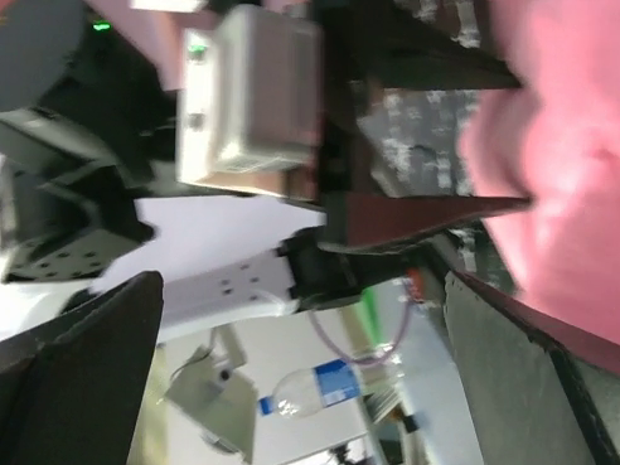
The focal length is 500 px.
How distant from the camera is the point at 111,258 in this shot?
10.90 inches

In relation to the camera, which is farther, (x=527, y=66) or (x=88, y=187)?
(x=88, y=187)

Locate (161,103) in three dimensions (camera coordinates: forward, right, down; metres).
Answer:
(0.212, -0.065, -0.056)

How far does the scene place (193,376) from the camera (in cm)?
101.2

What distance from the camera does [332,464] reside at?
10.068 feet

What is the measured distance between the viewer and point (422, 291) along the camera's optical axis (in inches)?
22.14

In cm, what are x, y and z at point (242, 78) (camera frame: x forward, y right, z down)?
(12.8, -1.8, -4.1)

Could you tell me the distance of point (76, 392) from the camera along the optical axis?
0.308 feet

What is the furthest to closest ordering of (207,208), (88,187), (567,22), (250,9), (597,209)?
1. (207,208)
2. (88,187)
3. (597,209)
4. (567,22)
5. (250,9)

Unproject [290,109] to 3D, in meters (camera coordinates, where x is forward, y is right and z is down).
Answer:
(0.135, -0.005, -0.034)

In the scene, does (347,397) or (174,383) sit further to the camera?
(174,383)

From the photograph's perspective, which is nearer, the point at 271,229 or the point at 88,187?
the point at 88,187

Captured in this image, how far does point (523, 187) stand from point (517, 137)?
0.023m

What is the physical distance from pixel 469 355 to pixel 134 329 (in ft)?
0.280

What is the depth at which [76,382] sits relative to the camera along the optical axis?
94 mm

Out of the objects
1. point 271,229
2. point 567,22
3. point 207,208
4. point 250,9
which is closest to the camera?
point 250,9

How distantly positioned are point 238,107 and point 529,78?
130mm

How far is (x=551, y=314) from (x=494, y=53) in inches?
6.08

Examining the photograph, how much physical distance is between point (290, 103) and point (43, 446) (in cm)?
9.7

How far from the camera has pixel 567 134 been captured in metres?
0.180

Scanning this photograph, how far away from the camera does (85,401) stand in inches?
3.83

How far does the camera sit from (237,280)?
1.677 feet
